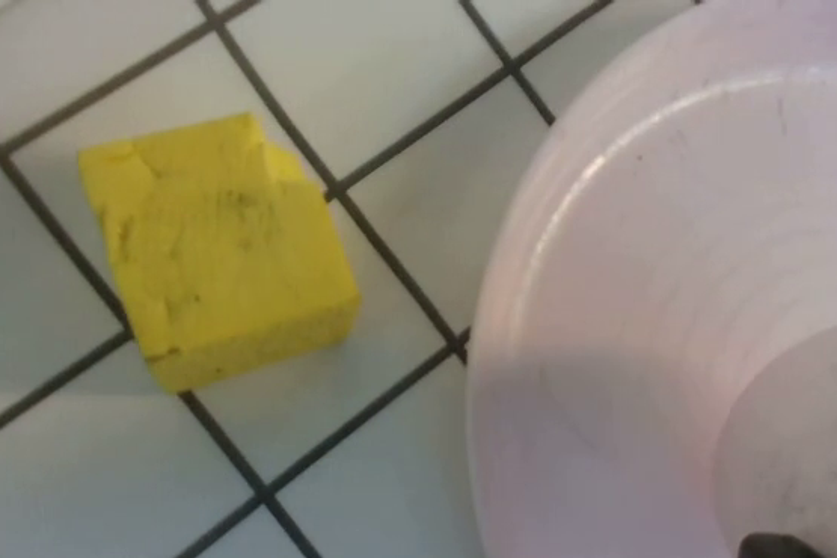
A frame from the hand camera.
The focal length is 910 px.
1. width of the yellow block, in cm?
approximately 3.6 cm
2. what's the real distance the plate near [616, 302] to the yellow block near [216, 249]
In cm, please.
approximately 8.4 cm
